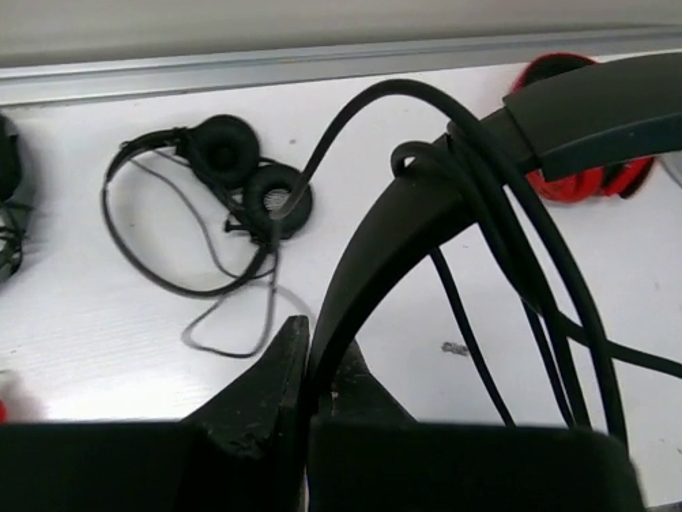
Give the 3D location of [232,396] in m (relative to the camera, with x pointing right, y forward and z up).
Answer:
(-0.019, 0.091, -0.024)

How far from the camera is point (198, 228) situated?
51.4 centimetres

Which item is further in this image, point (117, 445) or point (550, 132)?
point (550, 132)

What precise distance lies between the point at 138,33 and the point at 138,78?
0.142ft

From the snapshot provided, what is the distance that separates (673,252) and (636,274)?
6.2cm

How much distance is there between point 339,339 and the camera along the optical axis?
9.3cm

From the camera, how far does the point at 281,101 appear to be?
1.870 ft

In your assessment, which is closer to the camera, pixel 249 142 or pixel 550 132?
pixel 550 132

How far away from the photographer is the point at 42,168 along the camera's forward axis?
501mm

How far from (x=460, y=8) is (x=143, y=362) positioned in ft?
1.644

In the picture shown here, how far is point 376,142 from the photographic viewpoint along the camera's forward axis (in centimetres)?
58.1

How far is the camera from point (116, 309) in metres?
0.481

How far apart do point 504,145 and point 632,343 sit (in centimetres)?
59.4

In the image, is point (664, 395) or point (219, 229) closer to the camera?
point (219, 229)

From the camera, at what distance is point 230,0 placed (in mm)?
520

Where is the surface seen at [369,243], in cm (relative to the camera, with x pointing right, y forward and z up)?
(0.5, 9.2, 0.2)

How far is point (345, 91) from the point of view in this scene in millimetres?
589
